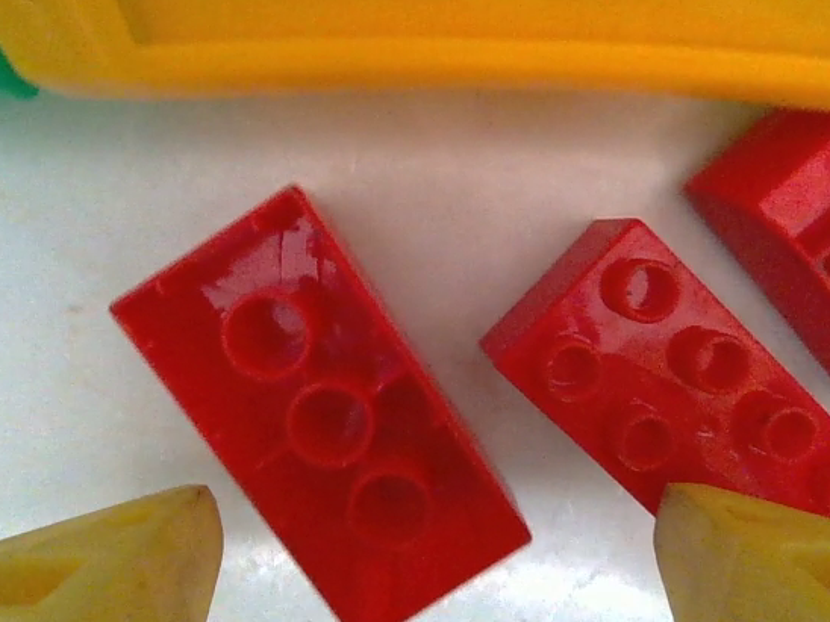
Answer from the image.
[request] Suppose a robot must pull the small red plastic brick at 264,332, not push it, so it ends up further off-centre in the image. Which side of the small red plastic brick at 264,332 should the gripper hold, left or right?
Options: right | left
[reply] left
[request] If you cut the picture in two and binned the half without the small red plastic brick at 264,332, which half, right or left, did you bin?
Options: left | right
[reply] right
